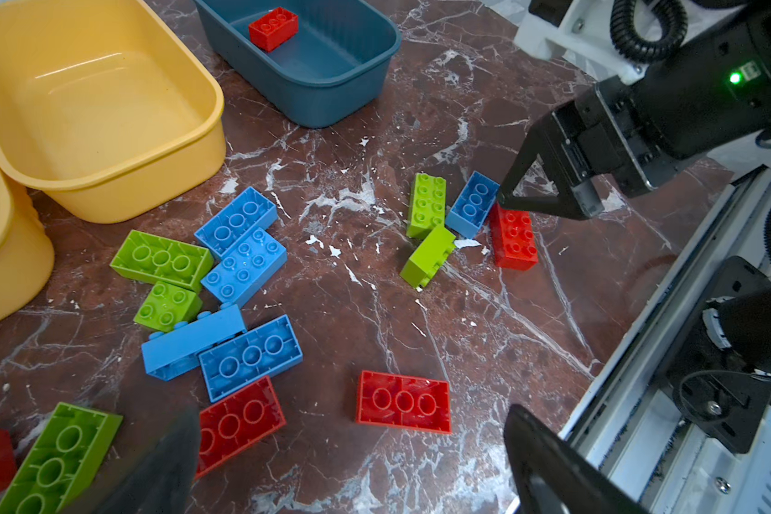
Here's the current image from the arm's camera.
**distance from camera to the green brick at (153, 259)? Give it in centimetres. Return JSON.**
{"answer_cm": 24.0}

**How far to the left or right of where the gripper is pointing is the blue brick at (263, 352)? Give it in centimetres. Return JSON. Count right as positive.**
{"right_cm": -6.3}

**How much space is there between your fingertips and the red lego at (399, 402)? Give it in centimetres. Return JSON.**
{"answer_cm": 14.2}

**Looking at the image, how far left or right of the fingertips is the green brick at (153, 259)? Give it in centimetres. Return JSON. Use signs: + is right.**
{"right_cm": -15.1}

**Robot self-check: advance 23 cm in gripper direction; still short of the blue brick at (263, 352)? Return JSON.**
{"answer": false}

